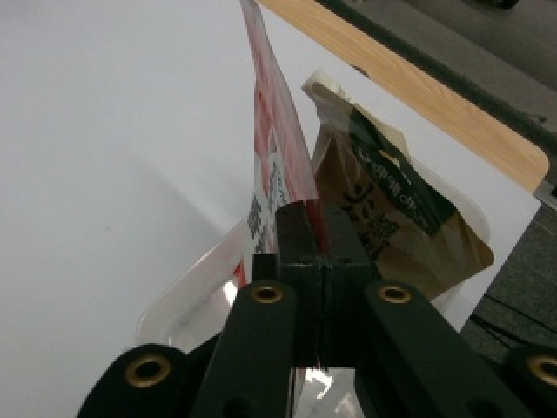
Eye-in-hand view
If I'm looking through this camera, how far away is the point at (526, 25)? 155.3 cm
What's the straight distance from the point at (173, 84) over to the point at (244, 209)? 17.4 cm
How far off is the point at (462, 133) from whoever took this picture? 45.4 cm
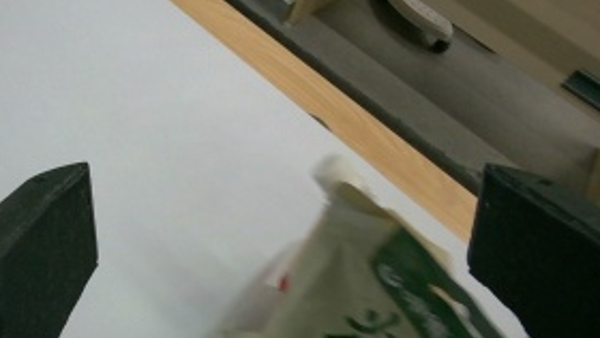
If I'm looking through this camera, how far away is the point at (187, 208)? 34.9 cm
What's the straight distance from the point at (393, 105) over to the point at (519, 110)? 58.5 cm
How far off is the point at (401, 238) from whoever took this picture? 19.0 cm
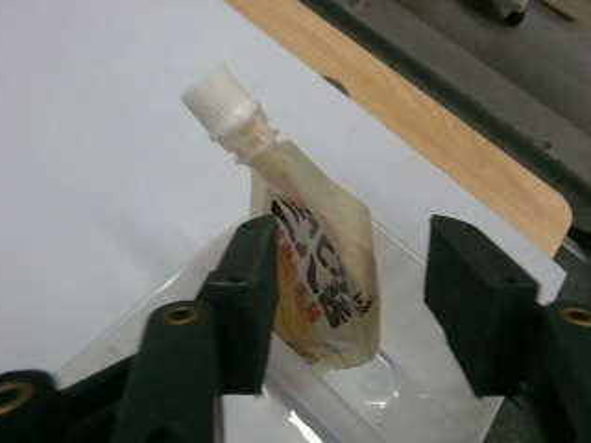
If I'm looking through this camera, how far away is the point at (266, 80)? 34.4 cm
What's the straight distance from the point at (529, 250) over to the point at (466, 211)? 5.7 cm
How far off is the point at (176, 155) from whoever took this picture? 29.5 cm
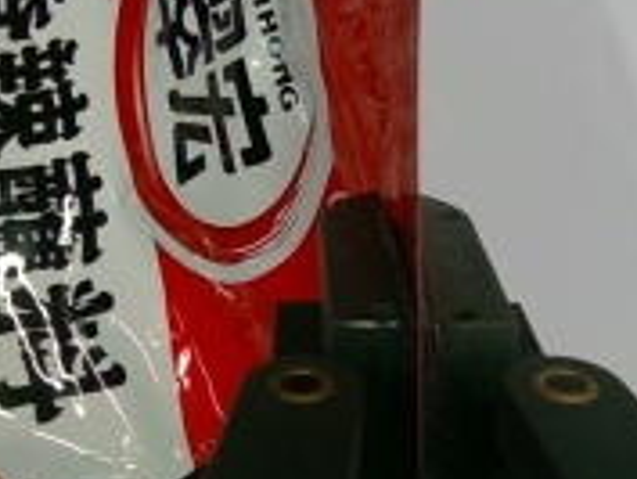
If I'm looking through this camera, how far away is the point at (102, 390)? 17.3 cm
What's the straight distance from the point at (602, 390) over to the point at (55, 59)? 15.4 cm
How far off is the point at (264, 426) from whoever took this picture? 6.7 cm
